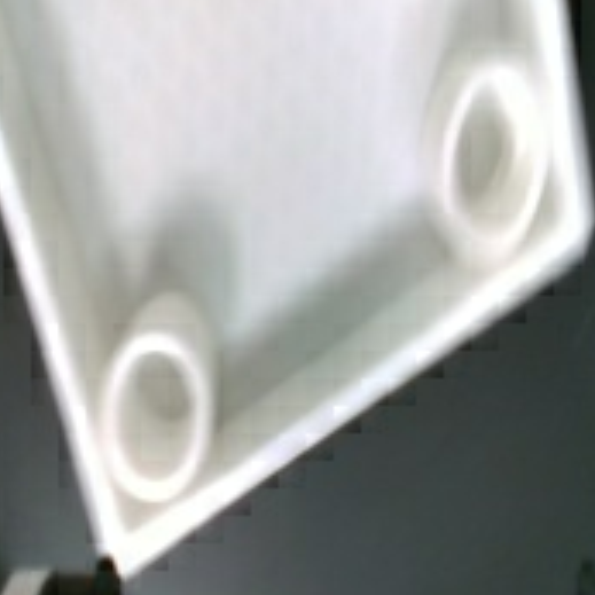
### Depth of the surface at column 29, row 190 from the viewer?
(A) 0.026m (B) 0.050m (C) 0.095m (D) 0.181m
D

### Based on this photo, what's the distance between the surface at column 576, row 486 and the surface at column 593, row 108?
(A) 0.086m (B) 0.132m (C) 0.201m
A

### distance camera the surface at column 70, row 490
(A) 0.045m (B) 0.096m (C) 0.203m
C

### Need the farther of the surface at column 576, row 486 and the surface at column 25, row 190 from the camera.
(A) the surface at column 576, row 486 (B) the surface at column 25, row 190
A

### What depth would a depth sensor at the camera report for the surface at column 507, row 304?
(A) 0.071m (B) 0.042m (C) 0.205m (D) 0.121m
C

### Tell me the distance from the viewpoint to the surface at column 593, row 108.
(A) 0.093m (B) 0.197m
B

